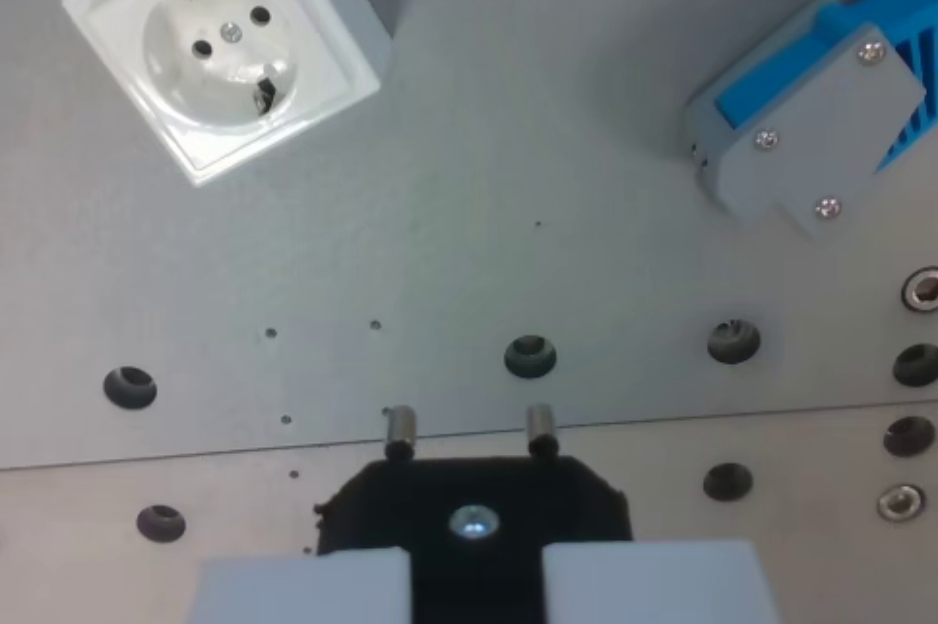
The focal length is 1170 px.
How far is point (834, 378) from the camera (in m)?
0.419
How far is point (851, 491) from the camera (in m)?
0.443
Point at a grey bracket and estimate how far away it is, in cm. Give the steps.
Position in the image: (834, 124)
Edges: (718, 199), (896, 53)
Span in pixels = √((896 − 718)² + (199 − 53)²) = 230 px
Real span ≈ 6.1 cm
Depth = focal length × real span ÷ span in pixels = 1170 × 6.1 ÷ 230 = 31.0 cm
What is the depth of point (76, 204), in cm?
37.9
